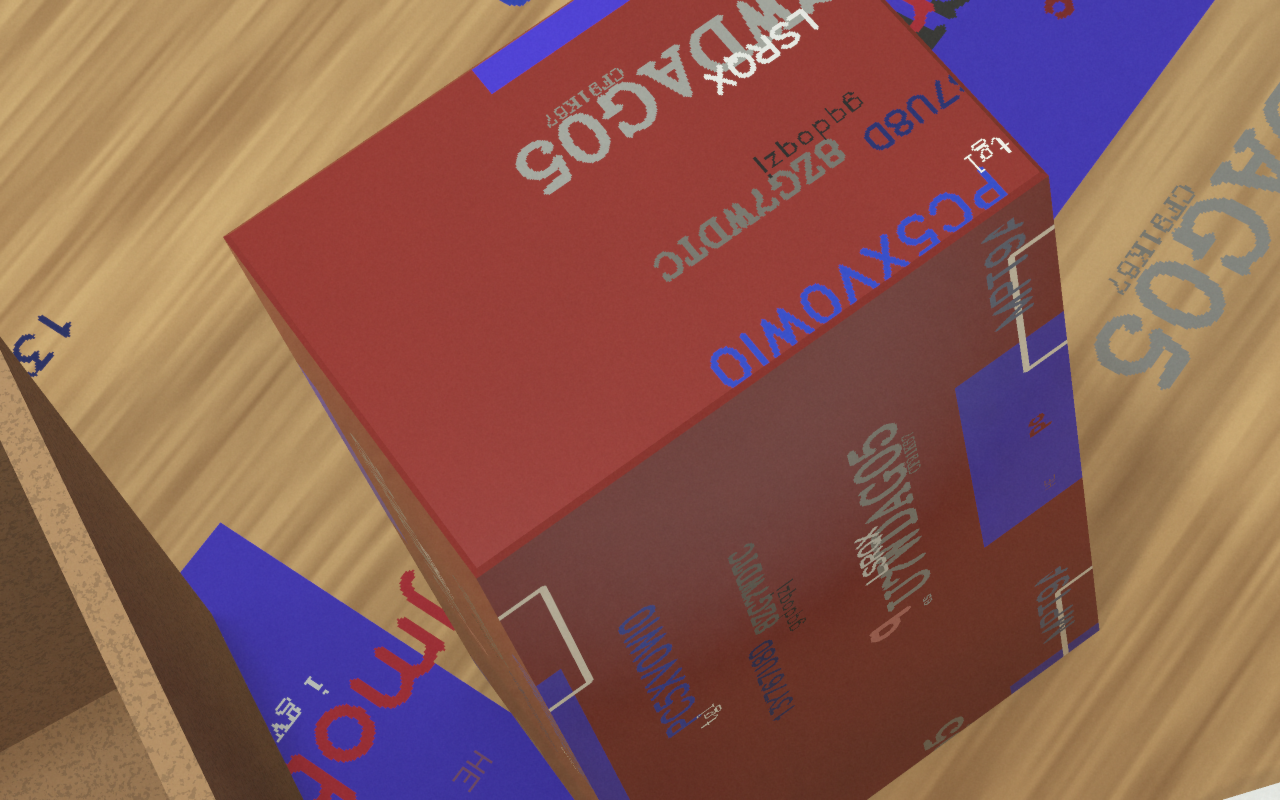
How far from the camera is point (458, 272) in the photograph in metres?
0.42

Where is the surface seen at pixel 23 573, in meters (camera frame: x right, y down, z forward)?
(-0.104, 0.029, 0.534)

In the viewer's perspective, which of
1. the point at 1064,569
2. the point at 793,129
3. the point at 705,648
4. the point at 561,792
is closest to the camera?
the point at 793,129

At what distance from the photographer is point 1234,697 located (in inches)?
21.49

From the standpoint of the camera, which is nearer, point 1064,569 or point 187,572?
point 1064,569

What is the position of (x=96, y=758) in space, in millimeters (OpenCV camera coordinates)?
(-99, 65, 574)

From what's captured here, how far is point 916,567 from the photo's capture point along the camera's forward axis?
485 mm

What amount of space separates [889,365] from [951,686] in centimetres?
11.8

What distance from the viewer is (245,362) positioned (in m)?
0.61

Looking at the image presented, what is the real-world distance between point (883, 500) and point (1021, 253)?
5.0 cm

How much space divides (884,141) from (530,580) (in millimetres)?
75

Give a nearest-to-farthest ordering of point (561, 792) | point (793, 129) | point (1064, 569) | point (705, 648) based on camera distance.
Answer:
point (793, 129) < point (705, 648) < point (1064, 569) < point (561, 792)

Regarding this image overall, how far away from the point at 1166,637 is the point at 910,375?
0.14 m

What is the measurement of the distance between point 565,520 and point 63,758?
20.1 centimetres

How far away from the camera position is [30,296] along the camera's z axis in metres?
0.62

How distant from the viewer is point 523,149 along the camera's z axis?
1.408 feet

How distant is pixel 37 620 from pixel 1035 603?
0.17m

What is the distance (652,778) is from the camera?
1.590ft

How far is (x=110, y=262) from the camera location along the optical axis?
62.5cm

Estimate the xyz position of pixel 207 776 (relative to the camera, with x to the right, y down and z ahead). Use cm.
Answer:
(-6.1, 5.3, 44.4)

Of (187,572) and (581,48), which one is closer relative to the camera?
(581,48)

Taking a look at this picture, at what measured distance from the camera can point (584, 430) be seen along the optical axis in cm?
40.9

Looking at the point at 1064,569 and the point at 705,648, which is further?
the point at 1064,569
